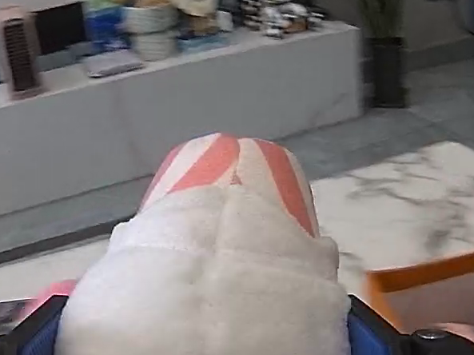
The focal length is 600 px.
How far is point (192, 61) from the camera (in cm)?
157.0
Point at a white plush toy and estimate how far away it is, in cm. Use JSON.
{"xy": [201, 350], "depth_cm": 10.6}
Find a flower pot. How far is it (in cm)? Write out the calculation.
Location: (388, 50)
Edges: (386, 38), (390, 107)
Size in the image = √((390 - 386)² + (107 - 38)²) = 69 px
Actual size ≈ 22.4 cm
Depth = focal length · actual size / size in the image = 600 · 22.4 / 69 = 194.8 cm
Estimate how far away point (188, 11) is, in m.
1.643
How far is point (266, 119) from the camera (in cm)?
170.9
